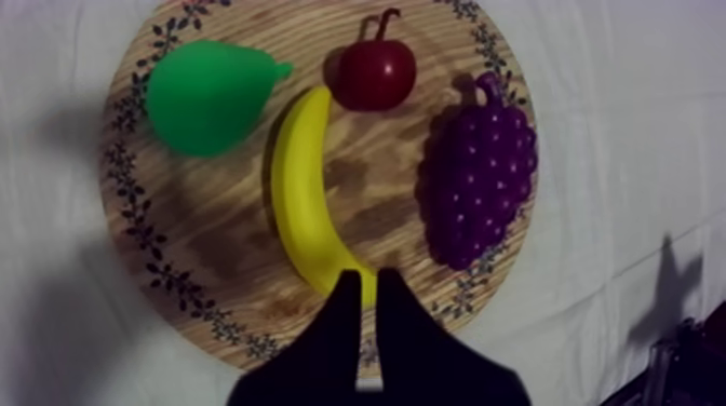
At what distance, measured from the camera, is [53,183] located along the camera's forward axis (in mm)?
235

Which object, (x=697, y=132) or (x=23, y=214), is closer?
(x=23, y=214)

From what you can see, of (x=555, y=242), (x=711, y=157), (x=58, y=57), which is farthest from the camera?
(x=711, y=157)

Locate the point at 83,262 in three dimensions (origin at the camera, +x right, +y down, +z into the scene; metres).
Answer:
(-0.198, 0.041, 0.247)

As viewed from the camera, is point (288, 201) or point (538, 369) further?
point (538, 369)

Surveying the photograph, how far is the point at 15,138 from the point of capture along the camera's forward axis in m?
0.22

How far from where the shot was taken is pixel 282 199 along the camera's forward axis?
24.5 centimetres

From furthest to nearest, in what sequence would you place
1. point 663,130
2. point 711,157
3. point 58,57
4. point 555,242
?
point 711,157 → point 663,130 → point 555,242 → point 58,57

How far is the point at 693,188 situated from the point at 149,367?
2.056 ft

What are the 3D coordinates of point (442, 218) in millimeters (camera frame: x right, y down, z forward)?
(55, 9, 288)

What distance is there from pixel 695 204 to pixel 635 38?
235 millimetres

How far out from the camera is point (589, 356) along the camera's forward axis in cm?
38.0

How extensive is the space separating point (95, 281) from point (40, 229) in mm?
58

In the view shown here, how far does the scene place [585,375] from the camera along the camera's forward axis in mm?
382

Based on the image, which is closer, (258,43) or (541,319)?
(258,43)

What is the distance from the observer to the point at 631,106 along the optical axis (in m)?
0.37

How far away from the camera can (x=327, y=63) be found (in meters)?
0.28

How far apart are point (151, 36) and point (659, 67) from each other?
0.52 metres

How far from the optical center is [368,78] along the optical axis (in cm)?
24.1

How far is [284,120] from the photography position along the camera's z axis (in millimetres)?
255

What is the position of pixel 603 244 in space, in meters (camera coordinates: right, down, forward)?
(0.244, 0.039, 0.371)

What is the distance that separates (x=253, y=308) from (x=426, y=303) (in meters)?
0.13

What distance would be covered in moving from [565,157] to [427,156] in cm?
14.5
